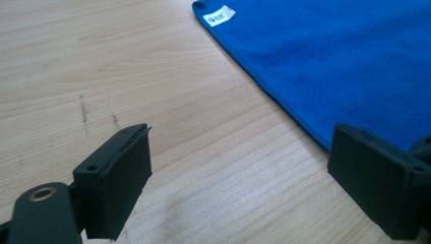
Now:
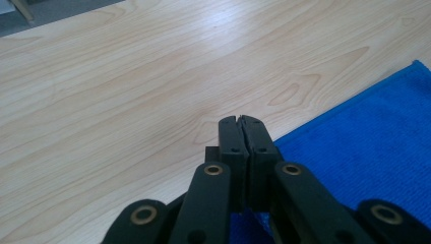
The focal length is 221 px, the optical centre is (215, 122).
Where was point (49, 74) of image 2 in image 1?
out of view
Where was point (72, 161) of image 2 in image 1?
[118, 15]
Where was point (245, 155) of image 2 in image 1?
on the gripper
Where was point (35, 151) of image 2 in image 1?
[96, 11]
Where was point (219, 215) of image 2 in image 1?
on the gripper
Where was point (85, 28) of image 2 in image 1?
out of view
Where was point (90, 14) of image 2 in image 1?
out of view
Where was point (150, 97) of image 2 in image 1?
out of view
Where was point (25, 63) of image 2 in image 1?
out of view
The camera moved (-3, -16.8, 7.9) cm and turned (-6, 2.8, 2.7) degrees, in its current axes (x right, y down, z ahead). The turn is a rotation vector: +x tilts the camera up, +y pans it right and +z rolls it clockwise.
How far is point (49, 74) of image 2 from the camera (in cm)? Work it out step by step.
Match in image 1: out of view, so can't triangulate
Depth by eye ≈ 18.6 cm
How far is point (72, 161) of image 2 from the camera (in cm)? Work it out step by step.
Match in image 1: (118, 15)
Lens distortion: small
Without the rotation = (118, 15) rotated by (6, -2.8, -2.7) degrees = (93, -13)
Shift in y = -13 - 161 = -174 px
Pixels from centre = -13 - 122 = -135 px
Depth = (focal length · move down - pixels from centre · move ahead) / shift = (221 · (-16.8) - (-135) · 7.9) / (-174) = (-3712.8 - (-1066.5)) / (-174) = -2646.3 / (-174) = 15.2 cm
